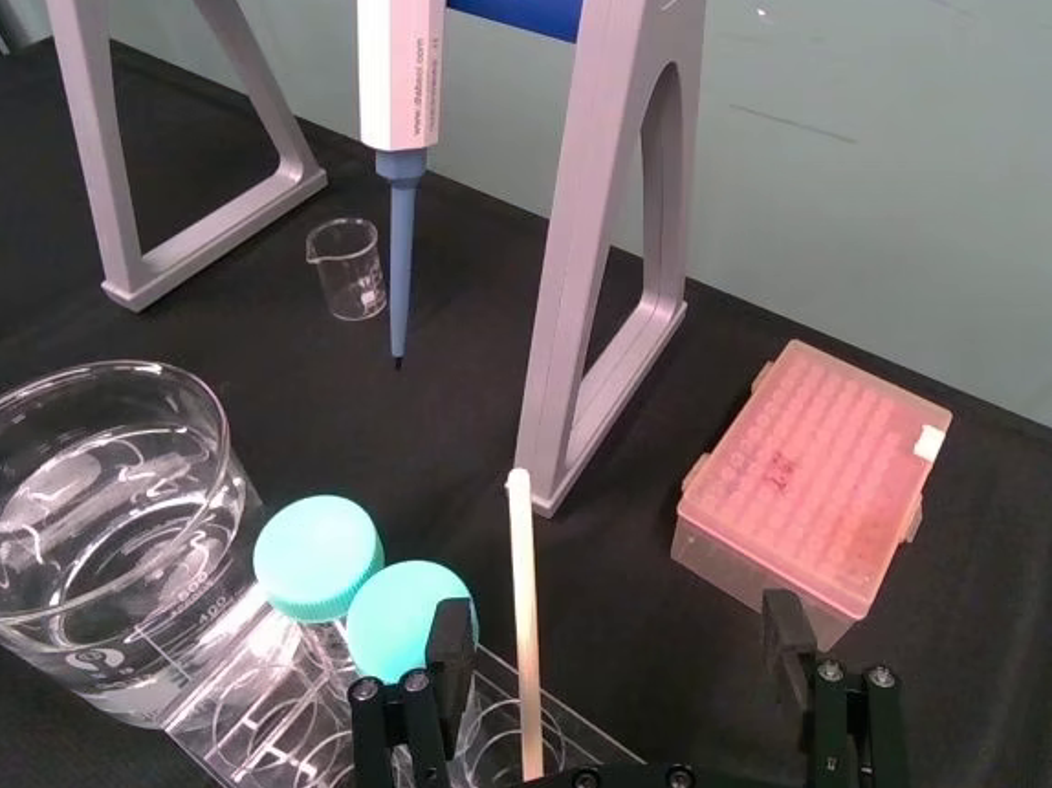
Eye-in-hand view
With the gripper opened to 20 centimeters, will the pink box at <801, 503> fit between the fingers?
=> Yes
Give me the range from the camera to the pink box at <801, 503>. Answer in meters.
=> 0.30 meters
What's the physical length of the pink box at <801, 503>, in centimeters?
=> 12 centimeters
